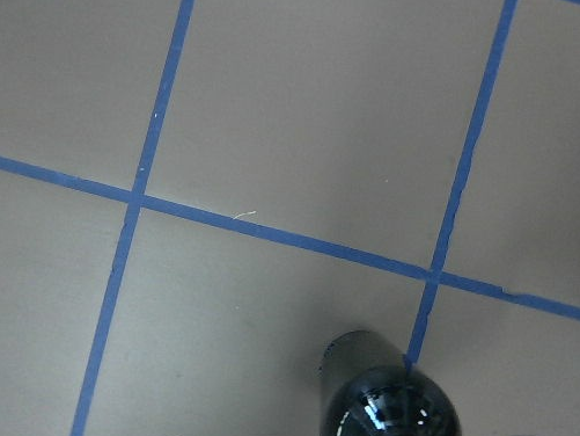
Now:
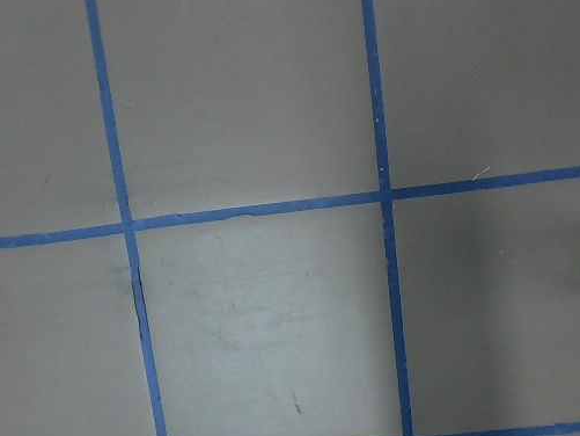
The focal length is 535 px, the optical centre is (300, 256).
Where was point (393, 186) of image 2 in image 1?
[147, 191]
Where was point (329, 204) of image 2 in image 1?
[72, 184]
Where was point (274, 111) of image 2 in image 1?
[51, 63]
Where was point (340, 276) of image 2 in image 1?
[55, 268]
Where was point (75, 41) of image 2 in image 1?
out of view
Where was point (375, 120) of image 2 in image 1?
[154, 114]
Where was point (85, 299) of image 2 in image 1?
out of view
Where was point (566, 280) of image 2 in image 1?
[295, 365]
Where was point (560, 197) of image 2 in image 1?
[318, 273]
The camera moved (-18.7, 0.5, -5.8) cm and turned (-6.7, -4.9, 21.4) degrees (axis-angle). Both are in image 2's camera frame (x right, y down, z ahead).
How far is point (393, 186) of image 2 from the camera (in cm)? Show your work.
Same point in image 1: (147, 191)
Lens distortion: small
Corrected for the turn = (147, 191) rotated by (6.7, 4.9, -21.4) degrees = (168, 182)
Shift in x = 168 - 393 = -225 px
Pixels from centre = 168 - 300 = -132 px
Depth = (focal length * move right - pixels from centre * move ahead) / shift = (535 * (-18.7) - (-132) * (-5.8)) / (-225) = (-10004.5 - 765.6) / (-225) = -10770.1 / (-225) = 47.9 cm
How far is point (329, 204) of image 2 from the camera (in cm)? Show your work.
Same point in image 1: (72, 184)
Lens distortion: small
Corrected for the turn = (72, 184) rotated by (6.7, 4.9, -21.4) degrees = (99, 203)
Shift in x = 99 - 329 = -230 px
Pixels from centre = 99 - 300 = -201 px
Depth = (focal length * move right - pixels from centre * move ahead) / shift = (535 * (-18.7) - (-201) * (-5.8)) / (-230) = (-10004.5 - 1165.8) / (-230) = -11170.3 / (-230) = 48.6 cm
